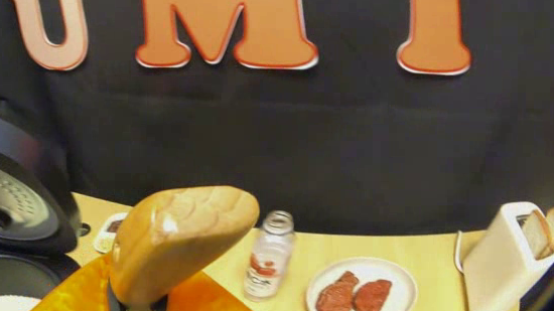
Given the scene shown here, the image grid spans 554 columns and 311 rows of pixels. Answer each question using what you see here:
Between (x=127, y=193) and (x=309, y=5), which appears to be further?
(x=127, y=193)

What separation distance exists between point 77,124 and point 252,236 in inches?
23.38

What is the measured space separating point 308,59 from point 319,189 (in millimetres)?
302

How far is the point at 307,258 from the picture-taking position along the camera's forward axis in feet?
2.01

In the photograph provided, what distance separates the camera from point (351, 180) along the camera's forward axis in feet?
2.23

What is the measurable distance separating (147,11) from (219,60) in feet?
0.65

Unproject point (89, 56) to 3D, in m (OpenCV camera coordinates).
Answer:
(-0.446, -0.273, 0.653)

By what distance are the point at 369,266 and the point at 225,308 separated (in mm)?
531

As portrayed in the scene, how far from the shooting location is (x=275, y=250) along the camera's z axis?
0.44 m

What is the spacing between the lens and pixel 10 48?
2.324ft

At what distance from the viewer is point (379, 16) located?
0.53 metres

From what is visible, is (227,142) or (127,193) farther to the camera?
(127,193)

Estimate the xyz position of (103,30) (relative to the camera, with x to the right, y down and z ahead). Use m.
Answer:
(-0.383, -0.328, 0.610)

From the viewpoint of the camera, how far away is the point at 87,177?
2.844ft

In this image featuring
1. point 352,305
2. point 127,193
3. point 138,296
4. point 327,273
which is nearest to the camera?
point 138,296

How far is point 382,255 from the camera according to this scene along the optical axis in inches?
24.07

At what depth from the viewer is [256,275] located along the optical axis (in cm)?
46.9

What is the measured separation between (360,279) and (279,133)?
0.36 m

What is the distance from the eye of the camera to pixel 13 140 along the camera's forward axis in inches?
7.89

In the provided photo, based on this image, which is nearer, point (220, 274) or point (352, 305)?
point (352, 305)

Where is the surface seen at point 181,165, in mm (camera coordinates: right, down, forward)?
(-224, 28, 746)

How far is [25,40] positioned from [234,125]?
26.22 inches

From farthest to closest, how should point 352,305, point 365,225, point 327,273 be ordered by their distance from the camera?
point 365,225, point 327,273, point 352,305
